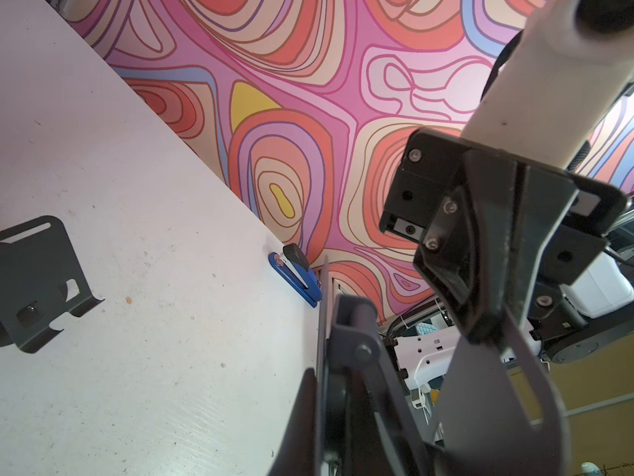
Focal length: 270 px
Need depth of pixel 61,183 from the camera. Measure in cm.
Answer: approx. 29.9 cm
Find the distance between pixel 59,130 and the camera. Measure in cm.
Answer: approx. 32.8 cm
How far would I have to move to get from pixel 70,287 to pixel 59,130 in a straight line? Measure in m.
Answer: approx. 0.221 m
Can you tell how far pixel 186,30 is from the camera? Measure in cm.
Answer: approx. 47.8 cm
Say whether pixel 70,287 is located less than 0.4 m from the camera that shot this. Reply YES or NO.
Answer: YES
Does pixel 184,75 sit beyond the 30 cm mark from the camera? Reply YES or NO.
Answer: YES
